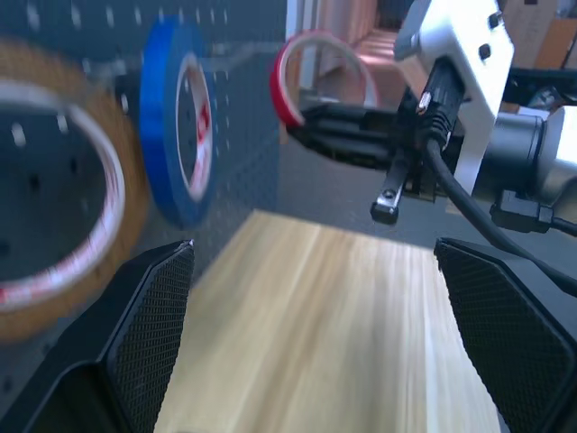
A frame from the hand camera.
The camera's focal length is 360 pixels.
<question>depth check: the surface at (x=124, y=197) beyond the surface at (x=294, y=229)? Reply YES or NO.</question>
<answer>NO</answer>
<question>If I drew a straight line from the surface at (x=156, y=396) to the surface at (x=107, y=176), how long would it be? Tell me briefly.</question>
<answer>It comes to 114 millimeters.</answer>
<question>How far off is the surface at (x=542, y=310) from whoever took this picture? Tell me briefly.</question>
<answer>64 millimeters from the camera.</answer>
